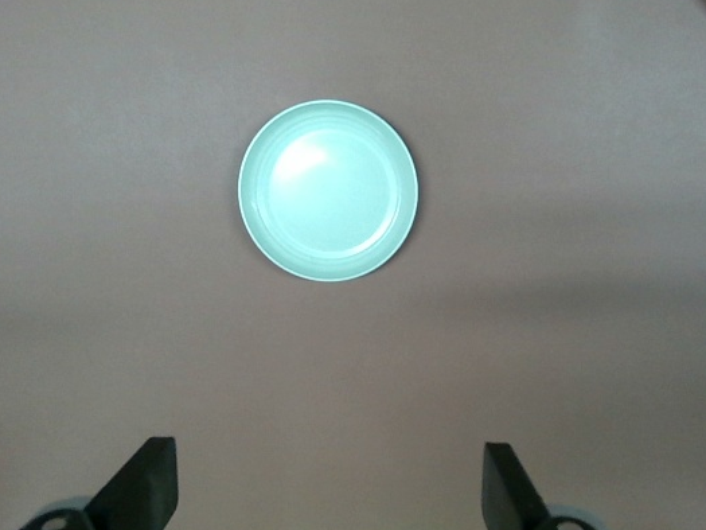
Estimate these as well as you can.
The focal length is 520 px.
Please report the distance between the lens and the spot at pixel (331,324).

633 millimetres.

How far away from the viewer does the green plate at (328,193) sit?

597 millimetres.

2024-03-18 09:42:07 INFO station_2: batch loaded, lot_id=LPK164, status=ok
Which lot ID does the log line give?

LPK164

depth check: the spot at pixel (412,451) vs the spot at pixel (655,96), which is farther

The spot at pixel (412,451).

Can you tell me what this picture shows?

A round, pale mint-green plate sits on a plain greyish-brown surface, with two black gripper fingers reaching in at the bottom corners.

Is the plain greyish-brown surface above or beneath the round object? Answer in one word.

Beneath

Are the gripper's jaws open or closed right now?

Open, jaws wide apart

